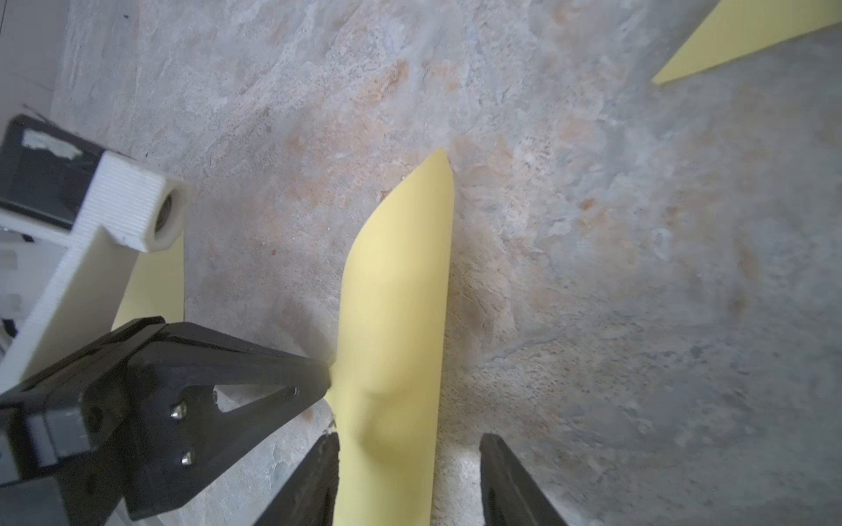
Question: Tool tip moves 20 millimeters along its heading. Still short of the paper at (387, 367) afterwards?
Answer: yes

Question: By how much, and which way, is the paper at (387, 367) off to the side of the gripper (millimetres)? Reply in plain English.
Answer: My estimate is 10 millimeters left.

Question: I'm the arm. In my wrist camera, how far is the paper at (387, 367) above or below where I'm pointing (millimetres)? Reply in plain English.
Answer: 2 millimeters up relative to the gripper axis.

